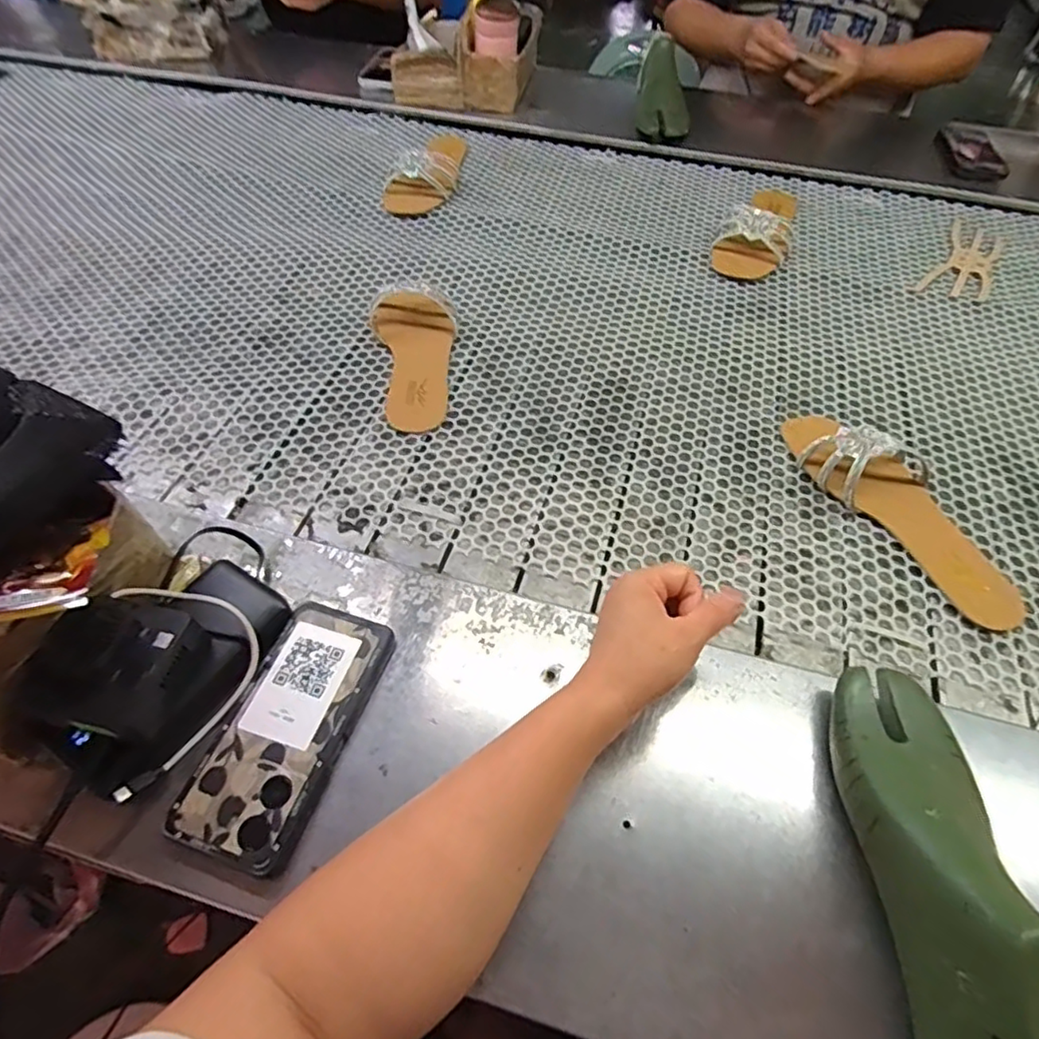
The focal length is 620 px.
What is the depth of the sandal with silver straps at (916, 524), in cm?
54.8
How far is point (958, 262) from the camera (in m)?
0.802
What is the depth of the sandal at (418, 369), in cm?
65.1
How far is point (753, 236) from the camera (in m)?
0.800
